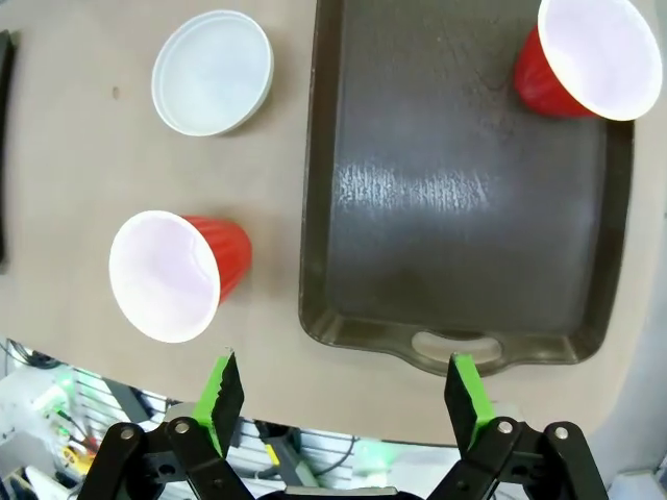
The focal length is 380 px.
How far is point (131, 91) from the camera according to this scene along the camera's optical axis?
0.34 m

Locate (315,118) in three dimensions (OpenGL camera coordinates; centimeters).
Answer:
(-1.6, 11.3, -29.2)

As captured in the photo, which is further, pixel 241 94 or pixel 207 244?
pixel 241 94

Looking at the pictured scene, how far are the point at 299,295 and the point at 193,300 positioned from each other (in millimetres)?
91

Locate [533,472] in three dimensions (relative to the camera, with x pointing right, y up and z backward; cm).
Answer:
(5.8, -6.2, -8.7)

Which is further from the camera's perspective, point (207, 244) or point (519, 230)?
point (519, 230)

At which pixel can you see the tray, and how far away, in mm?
[448,208], 311 mm

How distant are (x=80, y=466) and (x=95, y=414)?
0.14 m

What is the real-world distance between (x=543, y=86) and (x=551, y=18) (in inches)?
2.14

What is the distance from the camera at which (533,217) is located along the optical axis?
299 mm

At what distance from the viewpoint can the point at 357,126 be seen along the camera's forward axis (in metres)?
0.31

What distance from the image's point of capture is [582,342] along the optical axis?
0.30 meters

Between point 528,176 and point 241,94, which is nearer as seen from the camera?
point 528,176

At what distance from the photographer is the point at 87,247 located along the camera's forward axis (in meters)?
0.39

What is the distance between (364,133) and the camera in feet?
1.02

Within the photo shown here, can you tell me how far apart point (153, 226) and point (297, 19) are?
8.80 inches

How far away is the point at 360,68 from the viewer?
0.30m

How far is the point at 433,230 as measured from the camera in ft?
1.04
